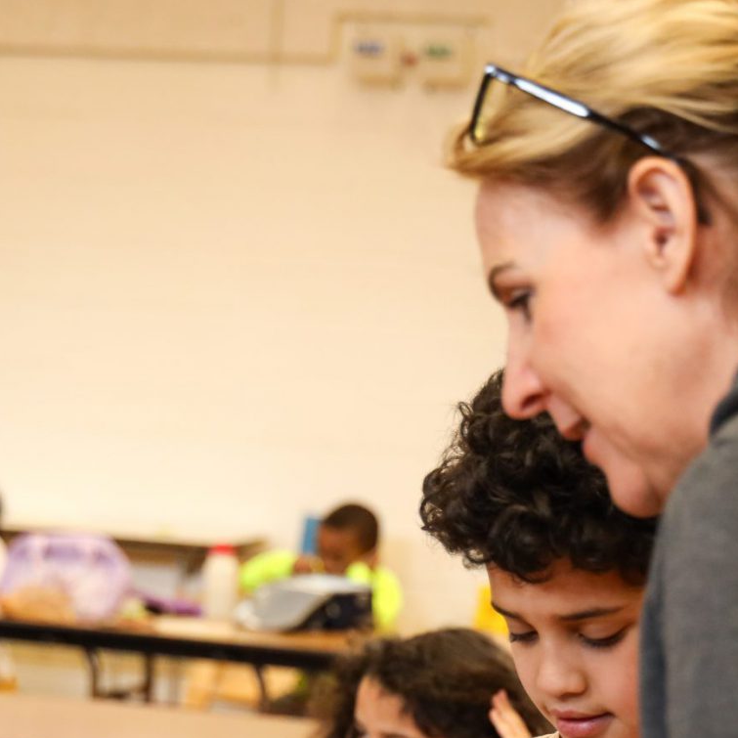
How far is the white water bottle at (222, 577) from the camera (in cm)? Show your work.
Endpoints: (221, 544), (219, 620)
Real size ≈ 33.5 cm
Apparent size = √((221 − 219)² + (620 − 544)²) = 76 px
Focal length ≈ 1840 px
Distance from the camera = focal length × real size / apparent size = 1840 × 33.5 / 76 = 811.1 cm
